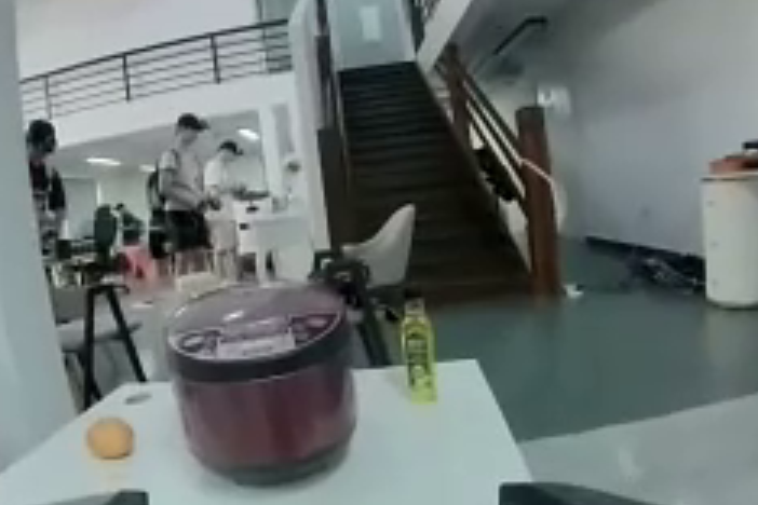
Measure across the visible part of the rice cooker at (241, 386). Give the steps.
Real span ≈ 21.6 cm
Endpoints: (173, 392), (350, 377)
Span in pixels = √((350 − 173)² + (392 − 377)²) = 178 px
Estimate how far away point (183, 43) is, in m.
6.504
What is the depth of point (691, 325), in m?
2.101
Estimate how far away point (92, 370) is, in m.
1.712
